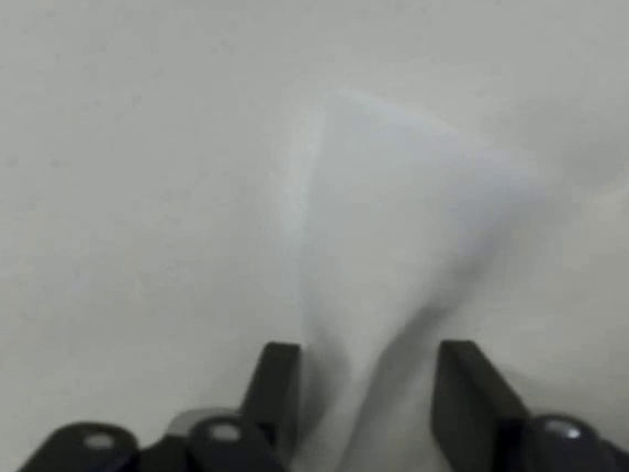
<question>What's the distance to pixel (112, 60) from the camera position (cm)? Reply in plain English.</question>
<answer>Measured from the camera, pixel (112, 60) is 15.5 cm away.</answer>
<question>how far is it the white paper at (585, 311) to pixel (236, 304)
Give it in cm. Reply in plain English.</question>
<answer>The segment joining the white paper at (585, 311) and pixel (236, 304) has a length of 6.9 cm.</answer>
<question>how far away is pixel (12, 56) from the camera in this shot
Give it in cm. Reply in plain English.</question>
<answer>The camera depth at pixel (12, 56) is 15.1 cm.</answer>
<question>If you measured straight from pixel (144, 83) to pixel (358, 193) with a ruler, what would you get (cm)? Reply in plain English.</question>
<answer>A straight line from pixel (144, 83) to pixel (358, 193) would be 4.7 cm long.</answer>
<question>Please tell me the depth of the white paper at (585, 311) as seen from the camera. Give it in cm. Reply in plain English.</question>
<answer>Along the camera's viewing axis, the white paper at (585, 311) is 16.7 cm out.</answer>
